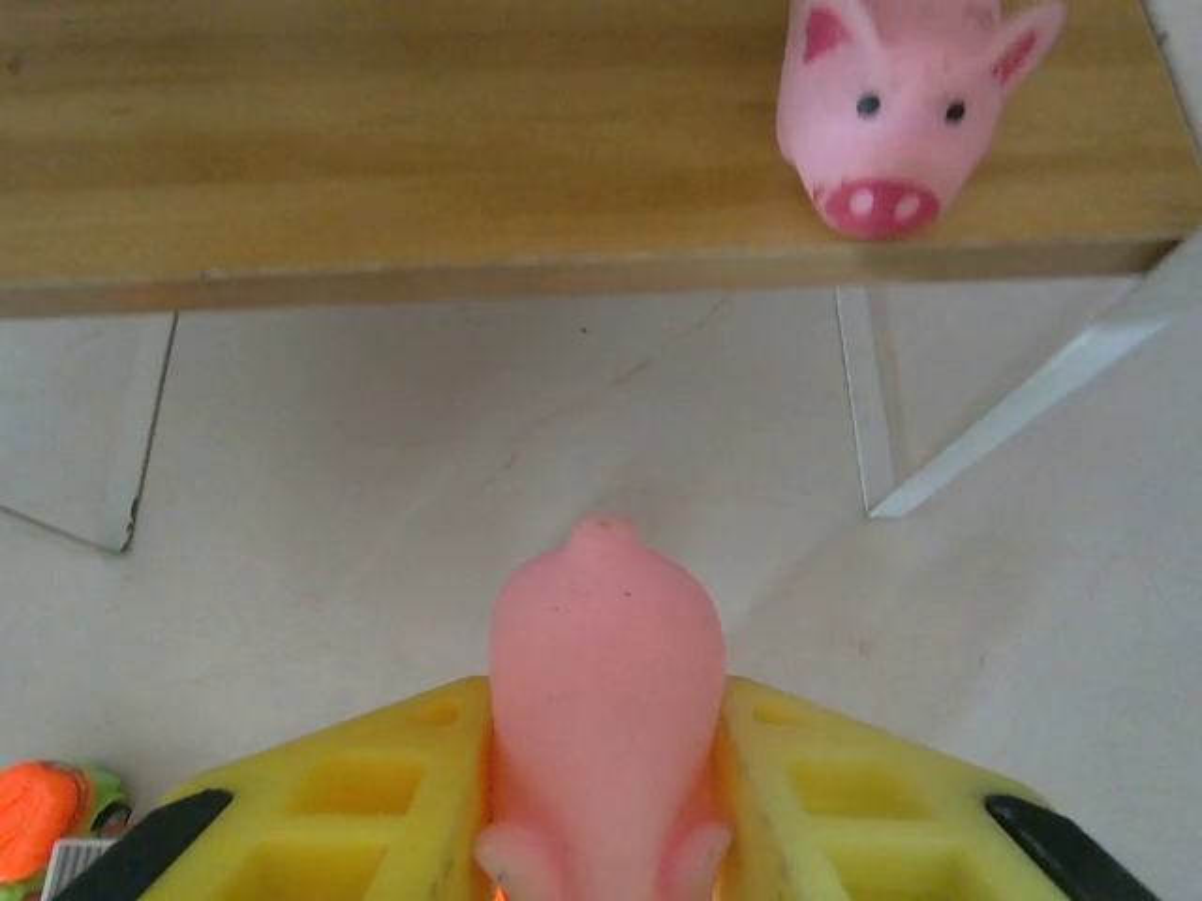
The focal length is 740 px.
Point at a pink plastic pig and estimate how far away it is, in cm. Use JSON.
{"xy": [607, 676], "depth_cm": 7.4}
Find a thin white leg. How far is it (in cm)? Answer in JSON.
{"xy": [1171, 290], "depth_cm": 11.7}
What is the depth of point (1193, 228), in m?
0.110
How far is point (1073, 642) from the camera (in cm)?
24.6
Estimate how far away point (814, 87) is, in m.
0.105
